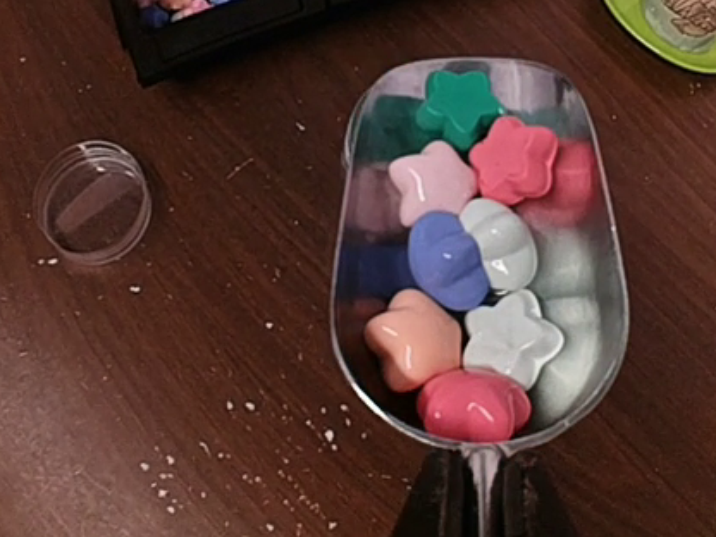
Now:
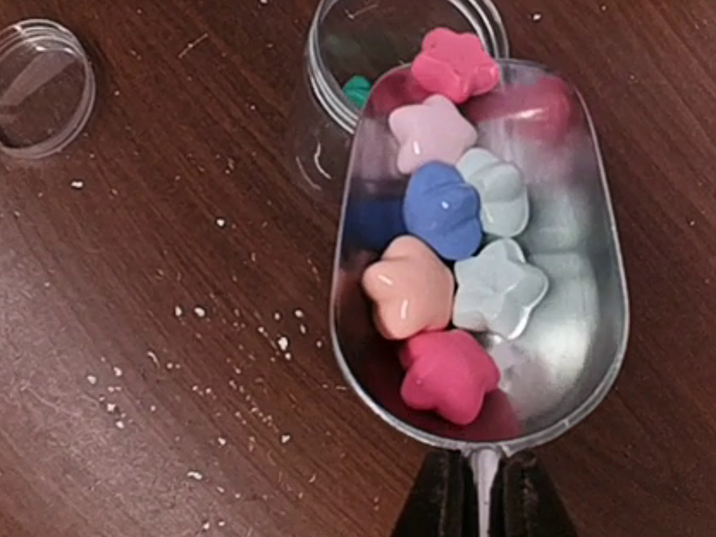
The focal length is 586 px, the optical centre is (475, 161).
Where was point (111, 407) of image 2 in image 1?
[162, 492]
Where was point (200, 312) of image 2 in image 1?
[250, 406]
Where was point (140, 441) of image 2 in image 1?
[190, 526]
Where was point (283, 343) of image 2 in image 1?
[329, 435]
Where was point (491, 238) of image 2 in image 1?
[503, 292]
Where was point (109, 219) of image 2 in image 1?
[164, 321]
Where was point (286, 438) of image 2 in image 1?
[333, 524]
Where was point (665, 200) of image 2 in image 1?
[688, 288]
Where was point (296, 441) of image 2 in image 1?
[343, 527]
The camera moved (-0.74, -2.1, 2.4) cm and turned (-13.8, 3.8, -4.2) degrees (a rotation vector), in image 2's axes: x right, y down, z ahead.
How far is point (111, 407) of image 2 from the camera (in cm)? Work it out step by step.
Match in image 1: (162, 492)
Lens distortion: too large to triangulate
Depth by eye: about 20.7 cm
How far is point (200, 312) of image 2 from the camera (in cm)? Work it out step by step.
Match in image 1: (250, 406)
Lens distortion: too large to triangulate
Depth by eye: about 23.4 cm
